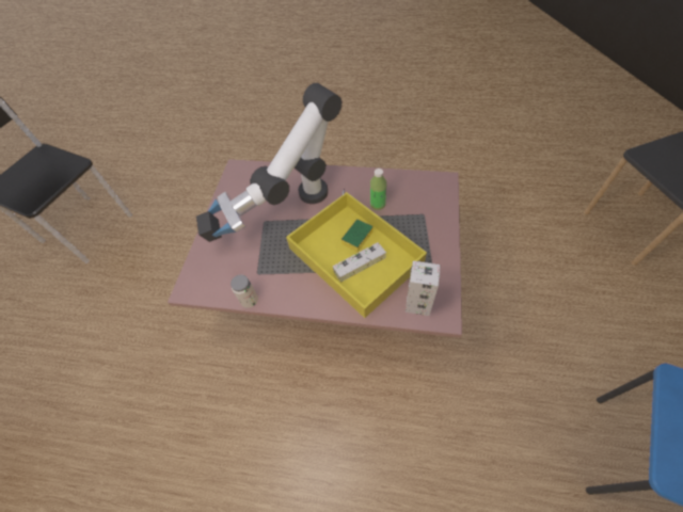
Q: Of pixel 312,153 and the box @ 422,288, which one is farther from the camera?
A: pixel 312,153
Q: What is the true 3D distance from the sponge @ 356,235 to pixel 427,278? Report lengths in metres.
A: approx. 0.39 m
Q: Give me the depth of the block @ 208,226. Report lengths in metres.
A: approx. 1.28 m
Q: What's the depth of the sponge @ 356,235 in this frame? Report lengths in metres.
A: approx. 1.44 m
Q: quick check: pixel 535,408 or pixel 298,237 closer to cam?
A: pixel 298,237
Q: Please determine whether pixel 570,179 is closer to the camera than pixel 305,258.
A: no
